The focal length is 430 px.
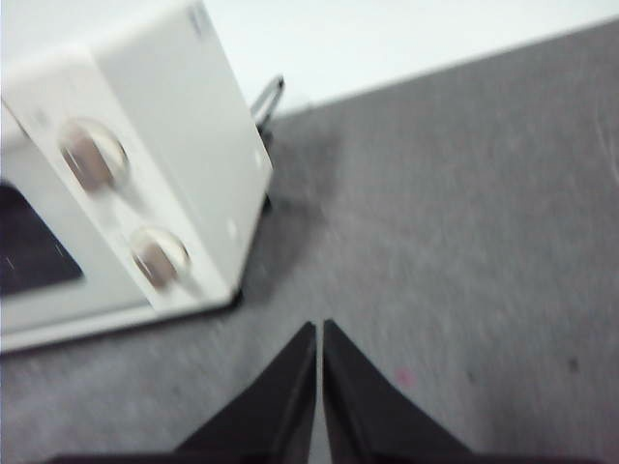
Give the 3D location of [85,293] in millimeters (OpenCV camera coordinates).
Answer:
(-173, 47, 328)

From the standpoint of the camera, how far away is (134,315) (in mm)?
335

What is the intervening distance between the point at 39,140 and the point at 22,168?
0.027 m

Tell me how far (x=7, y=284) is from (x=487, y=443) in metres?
0.344

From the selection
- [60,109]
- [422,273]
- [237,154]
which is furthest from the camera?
[237,154]

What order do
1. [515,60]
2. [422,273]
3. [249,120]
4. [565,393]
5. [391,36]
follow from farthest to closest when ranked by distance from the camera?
[391,36] > [515,60] > [249,120] > [422,273] > [565,393]

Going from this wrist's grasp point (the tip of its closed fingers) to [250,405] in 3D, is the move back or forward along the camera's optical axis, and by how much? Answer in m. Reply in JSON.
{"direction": "back", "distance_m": 0.044}

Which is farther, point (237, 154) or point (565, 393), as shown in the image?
point (237, 154)

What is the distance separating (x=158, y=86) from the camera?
0.278m

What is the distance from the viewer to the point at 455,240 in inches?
13.16

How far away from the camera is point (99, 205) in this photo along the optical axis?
0.277 m

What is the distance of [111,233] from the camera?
28.9 centimetres

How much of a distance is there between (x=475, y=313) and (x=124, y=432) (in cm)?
23.8

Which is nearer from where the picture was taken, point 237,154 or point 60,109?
point 60,109

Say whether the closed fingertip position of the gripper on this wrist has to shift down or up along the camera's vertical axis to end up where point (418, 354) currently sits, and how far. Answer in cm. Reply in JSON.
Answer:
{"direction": "down", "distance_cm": 4.5}

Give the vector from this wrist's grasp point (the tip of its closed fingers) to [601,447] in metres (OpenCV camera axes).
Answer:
(0.126, 0.067, 0.070)

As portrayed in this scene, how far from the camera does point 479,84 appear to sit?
56.1 cm

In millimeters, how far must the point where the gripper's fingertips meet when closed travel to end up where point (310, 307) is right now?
203

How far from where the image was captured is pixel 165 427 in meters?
0.277

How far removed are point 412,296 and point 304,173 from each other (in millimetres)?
253

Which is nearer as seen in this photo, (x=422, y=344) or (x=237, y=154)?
(x=422, y=344)

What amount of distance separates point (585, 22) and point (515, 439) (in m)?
0.602

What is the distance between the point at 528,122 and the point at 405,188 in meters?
0.149

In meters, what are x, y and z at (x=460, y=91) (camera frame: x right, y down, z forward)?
(0.184, -0.179, 0.562)

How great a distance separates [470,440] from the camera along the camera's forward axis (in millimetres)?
214

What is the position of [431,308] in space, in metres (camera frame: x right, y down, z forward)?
(0.075, 0.052, 0.287)

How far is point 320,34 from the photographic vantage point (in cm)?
63.1
